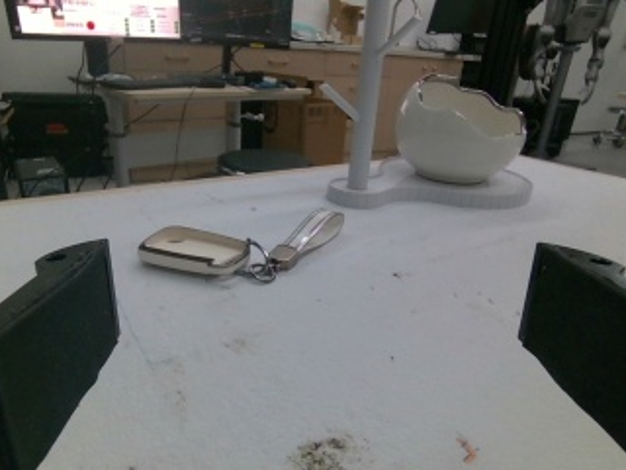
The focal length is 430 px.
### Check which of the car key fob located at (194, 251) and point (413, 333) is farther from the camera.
The car key fob located at (194, 251).

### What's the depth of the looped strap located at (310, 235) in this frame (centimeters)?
31.1 centimeters.

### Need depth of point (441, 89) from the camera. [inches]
19.5 inches.

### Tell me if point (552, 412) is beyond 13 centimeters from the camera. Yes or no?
Yes.

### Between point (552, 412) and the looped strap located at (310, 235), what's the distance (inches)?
7.0 inches.

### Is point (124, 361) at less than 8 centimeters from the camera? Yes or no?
No.

